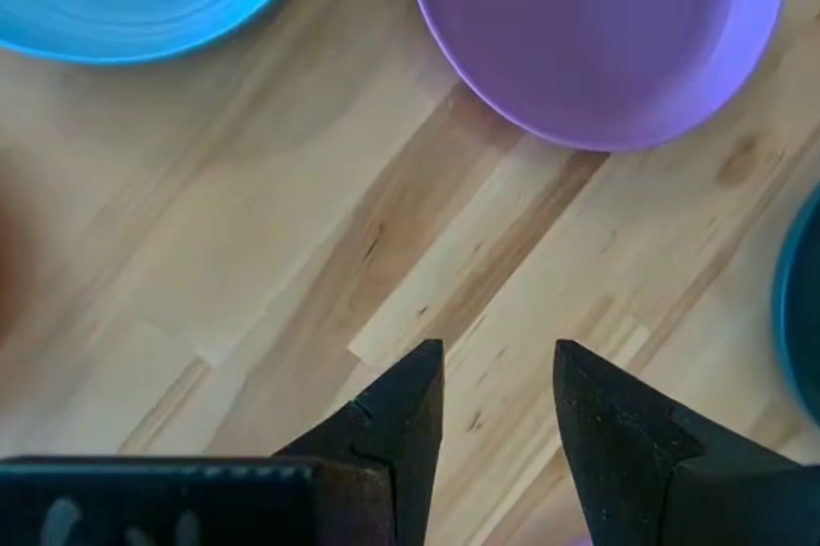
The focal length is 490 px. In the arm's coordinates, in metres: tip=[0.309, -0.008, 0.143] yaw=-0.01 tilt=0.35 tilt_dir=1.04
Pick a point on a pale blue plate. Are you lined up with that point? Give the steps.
Pale blue plate: at (73, 31)
Going straight down, the gripper lands at: (428, 299)
Offset right in the picture ≈ -0.152 m
Offset up in the picture ≈ 0.119 m
Picture right, in the arm's axes = (cos(yaw), sin(yaw)) = (cos(-0.01), sin(-0.01)) = (1.000, -0.010)
Picture up, in the arm's axes = (-sin(yaw), cos(yaw)) = (0.010, 1.000)
Move = offset right · picture right + offset up · picture up = -0.152 · (1.000, -0.010) + 0.119 · (0.010, 1.000) = (-0.151, 0.121) m
New position = tip + move = (0.309, -0.008) + (-0.151, 0.121) = (0.158, 0.113) m
Distance to move = √((-0.151)² + 0.121²) = 0.193 m
Lined up (within 0.02 m)? 0.193 ≥ 0.02, so no
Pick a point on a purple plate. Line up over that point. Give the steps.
Purple plate: at (606, 73)
Going straight down, the gripper lands at: (428, 299)
Offset right in the picture ≈ 0.098 m
Offset up in the picture ≈ 0.122 m
Picture right, in the arm's axes = (cos(yaw), sin(yaw)) = (cos(-0.01), sin(-0.01)) = (1.000, -0.010)
Picture up, in the arm's axes = (-sin(yaw), cos(yaw)) = (0.010, 1.000)
Move = offset right · picture right + offset up · picture up = 0.098 · (1.000, -0.010) + 0.122 · (0.010, 1.000) = (0.099, 0.121) m
New position = tip + move = (0.309, -0.008) + (0.099, 0.121) = (0.408, 0.113) m
Distance to move = √(0.099² + 0.121²) = 0.156 m
Lined up before moving (within 0.02 m)? 0.156 ≥ 0.02, so no
